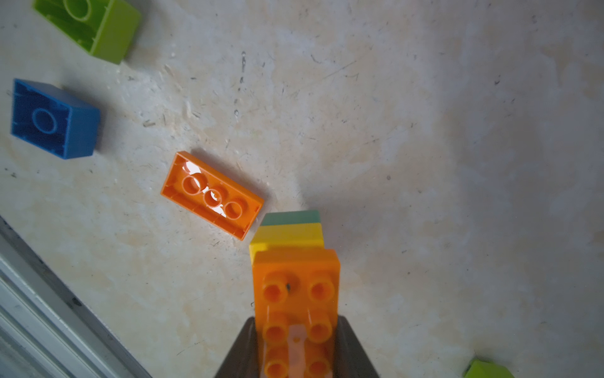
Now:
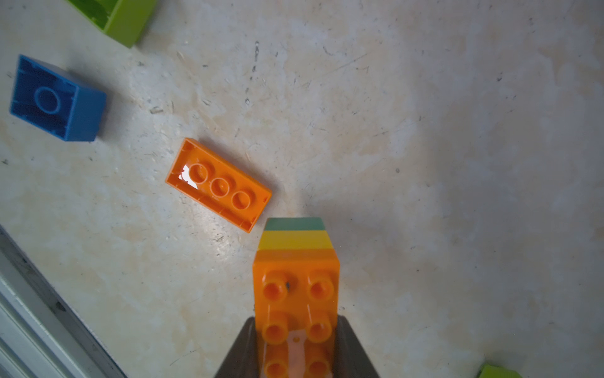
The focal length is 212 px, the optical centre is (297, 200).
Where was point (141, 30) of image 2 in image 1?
[128, 44]
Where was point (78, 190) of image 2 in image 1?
[82, 200]
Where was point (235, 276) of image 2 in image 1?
[232, 277]
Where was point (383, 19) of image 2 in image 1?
[372, 24]
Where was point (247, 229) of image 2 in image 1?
[240, 236]
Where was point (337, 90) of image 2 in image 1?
[326, 99]
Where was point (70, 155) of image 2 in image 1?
[72, 168]
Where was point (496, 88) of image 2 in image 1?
[493, 92]
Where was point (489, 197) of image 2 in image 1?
[483, 203]
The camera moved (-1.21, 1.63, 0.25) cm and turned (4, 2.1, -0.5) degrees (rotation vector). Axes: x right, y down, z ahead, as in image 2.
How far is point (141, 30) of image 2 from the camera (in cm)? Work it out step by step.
Match in image 1: (128, 44)
Lens distortion: small, but non-square pixels can throw off triangulation
Depth: about 12.8 cm
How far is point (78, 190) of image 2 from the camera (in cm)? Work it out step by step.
Match in image 1: (82, 200)
Lens distortion: small
Without the rotation = (82, 200) rotated by (-4, -2.1, 0.5) degrees = (65, 213)
Disparity in y = 213 - 190 = 23 px
Pixels from centre = 213 - 200 = 13 px
Depth = (focal length * move down - pixels from centre * move ahead) / disparity = (212 * 1.63 - 13 * 0.25) / 23 = (345.56 - 3.25) / 23 = 342.31 / 23 = 14.9 cm
